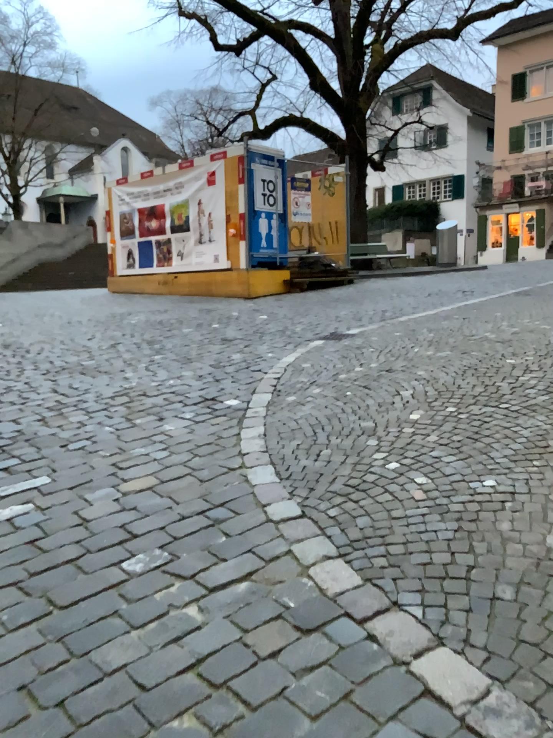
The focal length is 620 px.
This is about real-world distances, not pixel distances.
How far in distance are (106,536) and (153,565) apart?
33cm

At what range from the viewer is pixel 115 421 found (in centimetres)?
417

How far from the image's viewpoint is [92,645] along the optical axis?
1.92 m

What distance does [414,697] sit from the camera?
5.62 ft

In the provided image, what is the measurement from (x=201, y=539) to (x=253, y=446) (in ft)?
3.68

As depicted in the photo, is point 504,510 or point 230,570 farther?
point 504,510

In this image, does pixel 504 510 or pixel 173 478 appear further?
pixel 173 478

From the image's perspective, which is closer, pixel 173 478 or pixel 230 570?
pixel 230 570

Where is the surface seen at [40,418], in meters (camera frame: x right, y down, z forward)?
(-1.64, 0.40, 4.28)

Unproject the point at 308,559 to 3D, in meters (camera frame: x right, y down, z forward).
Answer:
(0.13, 0.78, 2.42)

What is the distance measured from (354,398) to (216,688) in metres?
2.91

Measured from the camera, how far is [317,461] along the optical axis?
3.39 meters

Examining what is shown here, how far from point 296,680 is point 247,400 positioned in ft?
9.60

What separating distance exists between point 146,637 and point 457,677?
0.96 metres

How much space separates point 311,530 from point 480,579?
0.74m

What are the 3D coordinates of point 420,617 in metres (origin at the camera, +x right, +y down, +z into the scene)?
(0.48, 0.84, 2.03)

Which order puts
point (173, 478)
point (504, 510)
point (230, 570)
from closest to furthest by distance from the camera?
point (230, 570) < point (504, 510) < point (173, 478)

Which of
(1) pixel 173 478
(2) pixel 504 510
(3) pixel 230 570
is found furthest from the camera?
(1) pixel 173 478

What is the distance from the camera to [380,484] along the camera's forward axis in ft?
9.85

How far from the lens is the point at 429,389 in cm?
446

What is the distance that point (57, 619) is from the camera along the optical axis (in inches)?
81.0

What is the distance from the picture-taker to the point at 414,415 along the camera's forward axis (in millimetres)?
3939

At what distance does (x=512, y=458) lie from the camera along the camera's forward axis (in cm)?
309
